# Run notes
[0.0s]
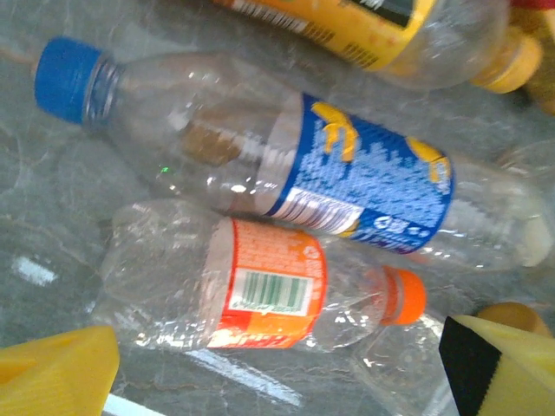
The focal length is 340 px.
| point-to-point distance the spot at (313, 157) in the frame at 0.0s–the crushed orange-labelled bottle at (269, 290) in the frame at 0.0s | 2 inches |
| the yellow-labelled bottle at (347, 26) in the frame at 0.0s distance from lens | 6 inches |
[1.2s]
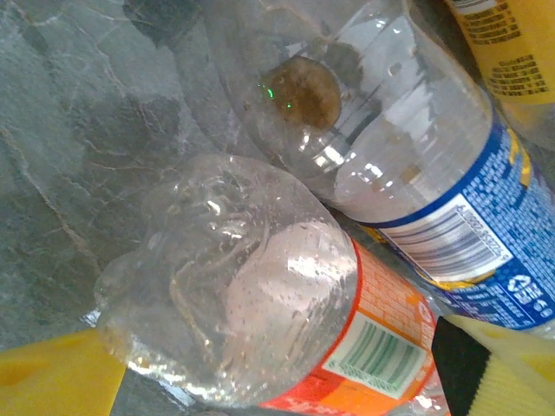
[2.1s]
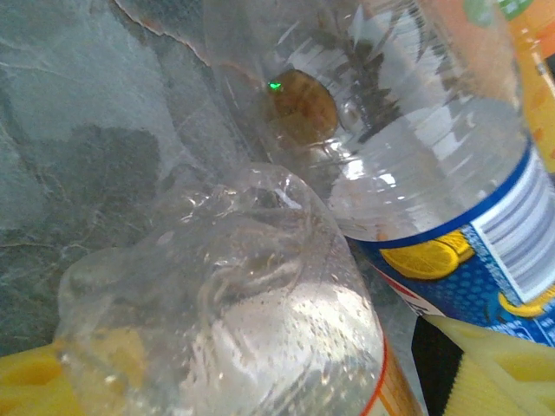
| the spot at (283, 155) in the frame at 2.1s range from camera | 4 inches |
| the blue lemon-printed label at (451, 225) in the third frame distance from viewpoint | 3 inches |
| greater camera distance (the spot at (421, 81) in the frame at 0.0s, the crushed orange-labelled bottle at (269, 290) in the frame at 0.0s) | the spot at (421, 81) in the frame at 0.0s |
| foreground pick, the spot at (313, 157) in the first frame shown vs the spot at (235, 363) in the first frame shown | the spot at (313, 157) in the first frame shown |
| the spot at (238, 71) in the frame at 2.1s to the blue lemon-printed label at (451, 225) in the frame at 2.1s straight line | 3 inches |
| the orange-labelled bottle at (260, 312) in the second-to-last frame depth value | 3 inches |
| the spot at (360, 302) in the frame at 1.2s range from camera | 4 inches |
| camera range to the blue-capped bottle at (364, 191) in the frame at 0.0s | 6 inches |
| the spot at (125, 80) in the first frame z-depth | 5 inches |
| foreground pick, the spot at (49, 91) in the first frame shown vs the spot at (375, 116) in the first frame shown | the spot at (49, 91) in the first frame shown |
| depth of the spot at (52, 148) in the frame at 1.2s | 4 inches |
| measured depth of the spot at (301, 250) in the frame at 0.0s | 6 inches |
